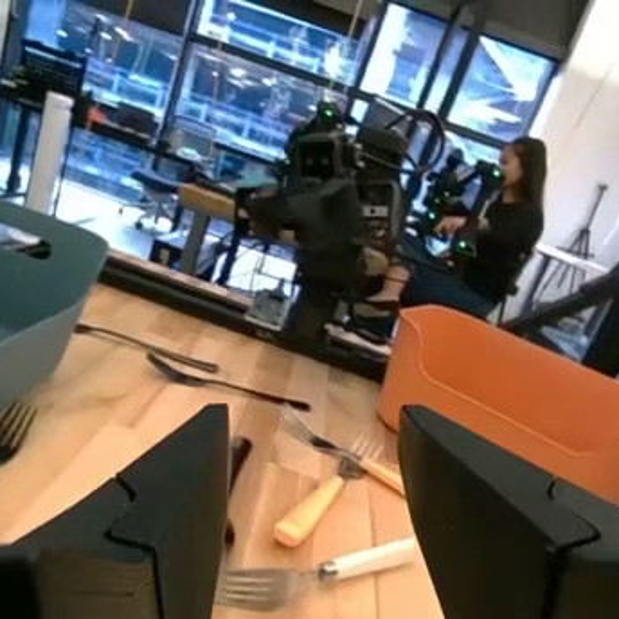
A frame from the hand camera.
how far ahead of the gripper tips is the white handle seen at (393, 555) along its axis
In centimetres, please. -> 21.7 cm
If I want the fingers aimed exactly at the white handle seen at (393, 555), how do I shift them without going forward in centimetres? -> Right: 7.7 cm, down: 21.9 cm
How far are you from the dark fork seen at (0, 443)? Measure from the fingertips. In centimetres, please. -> 32.7 cm
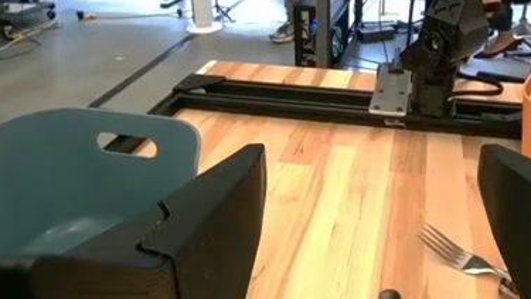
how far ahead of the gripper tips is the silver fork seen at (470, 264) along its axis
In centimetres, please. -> 21.9 cm
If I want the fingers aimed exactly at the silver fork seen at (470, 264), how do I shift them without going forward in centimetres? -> Right: 10.8 cm, down: 22.2 cm
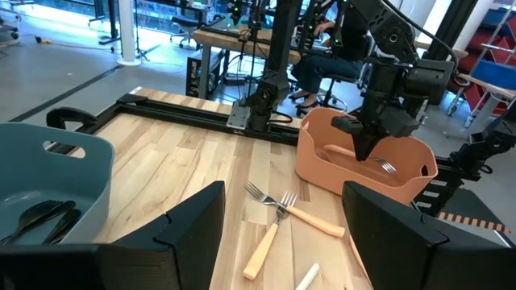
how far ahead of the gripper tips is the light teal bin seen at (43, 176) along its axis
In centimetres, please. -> 25.4 cm
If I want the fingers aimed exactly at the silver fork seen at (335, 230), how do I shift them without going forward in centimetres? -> Right: 12.0 cm, down: 23.6 cm
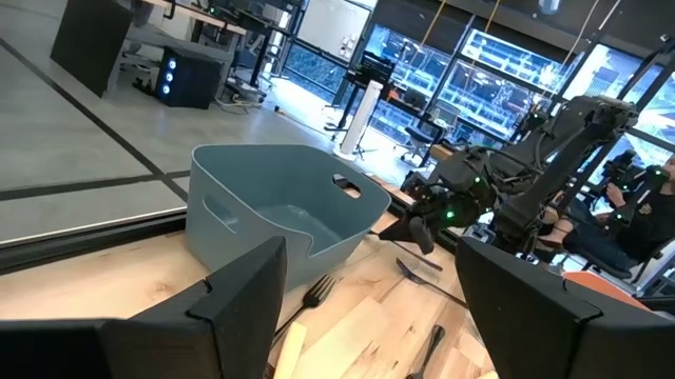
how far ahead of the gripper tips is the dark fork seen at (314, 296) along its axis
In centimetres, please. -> 26.2 cm
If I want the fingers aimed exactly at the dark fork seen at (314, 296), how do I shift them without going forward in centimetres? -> Left: 4.4 cm, down: 21.4 cm
